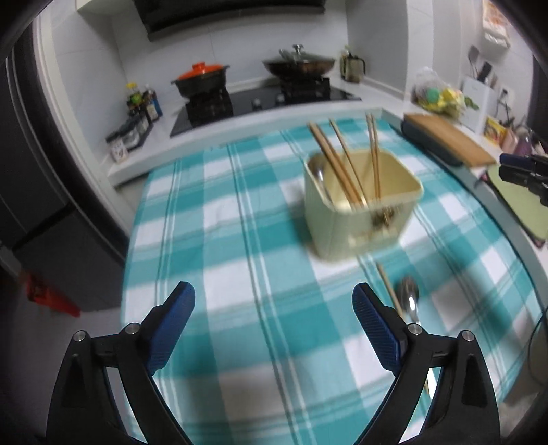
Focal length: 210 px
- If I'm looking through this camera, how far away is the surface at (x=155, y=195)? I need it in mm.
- About 503mm.
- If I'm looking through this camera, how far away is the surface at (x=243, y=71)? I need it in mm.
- About 889mm.
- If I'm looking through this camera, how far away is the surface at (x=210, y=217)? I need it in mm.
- About 421mm.
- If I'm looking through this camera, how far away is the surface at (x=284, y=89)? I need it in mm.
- About 816mm.
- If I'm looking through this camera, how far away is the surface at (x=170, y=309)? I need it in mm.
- About 85mm.
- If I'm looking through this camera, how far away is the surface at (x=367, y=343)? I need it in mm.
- About 234mm.
